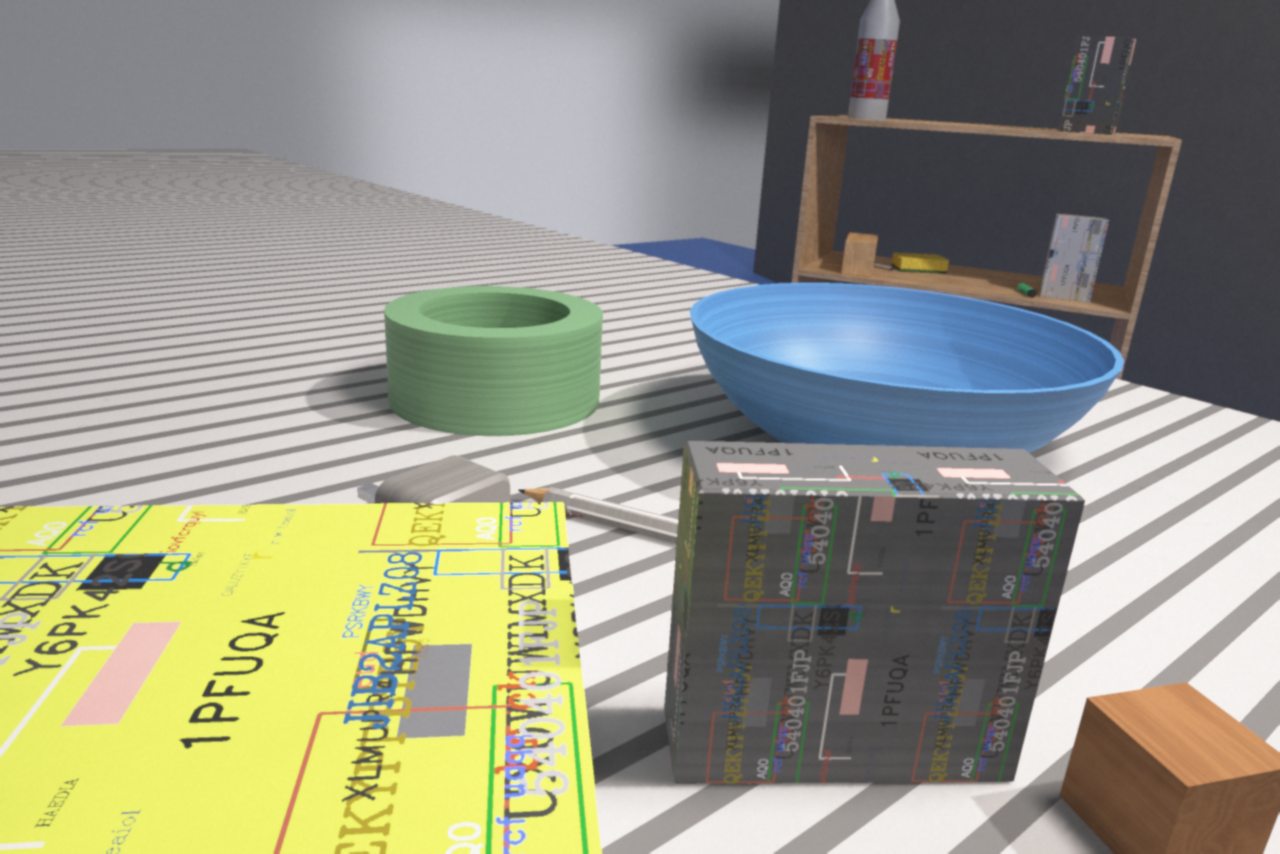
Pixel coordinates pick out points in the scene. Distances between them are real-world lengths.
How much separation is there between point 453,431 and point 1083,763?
0.29m

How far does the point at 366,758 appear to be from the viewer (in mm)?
171

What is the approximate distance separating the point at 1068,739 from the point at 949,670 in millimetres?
59

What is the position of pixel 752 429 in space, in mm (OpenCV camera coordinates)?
(56, 1, 447)

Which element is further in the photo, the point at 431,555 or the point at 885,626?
the point at 431,555

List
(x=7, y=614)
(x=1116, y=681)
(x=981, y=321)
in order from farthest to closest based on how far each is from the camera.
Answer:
(x=981, y=321), (x=1116, y=681), (x=7, y=614)

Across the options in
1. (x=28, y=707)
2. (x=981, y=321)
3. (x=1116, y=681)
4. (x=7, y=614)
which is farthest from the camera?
(x=981, y=321)

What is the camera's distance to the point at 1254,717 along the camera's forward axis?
252 mm

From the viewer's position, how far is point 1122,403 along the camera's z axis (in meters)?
0.52

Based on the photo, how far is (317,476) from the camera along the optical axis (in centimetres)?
36.9

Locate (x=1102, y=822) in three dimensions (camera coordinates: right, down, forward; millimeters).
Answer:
(107, 91, 206)

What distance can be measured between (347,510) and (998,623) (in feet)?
0.60

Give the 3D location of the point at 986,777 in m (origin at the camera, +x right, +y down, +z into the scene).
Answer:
(0.086, 0.087, 0.221)

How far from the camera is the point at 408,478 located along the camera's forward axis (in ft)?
1.03

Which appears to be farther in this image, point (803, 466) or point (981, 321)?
point (981, 321)

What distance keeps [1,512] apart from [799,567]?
8.87 inches

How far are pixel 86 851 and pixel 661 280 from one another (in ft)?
2.21

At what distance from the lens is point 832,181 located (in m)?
2.04

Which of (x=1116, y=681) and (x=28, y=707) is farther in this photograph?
(x=1116, y=681)

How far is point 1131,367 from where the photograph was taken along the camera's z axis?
2867mm

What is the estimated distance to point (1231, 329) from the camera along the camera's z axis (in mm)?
2546

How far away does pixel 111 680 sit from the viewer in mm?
189

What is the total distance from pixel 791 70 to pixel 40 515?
16.093 feet
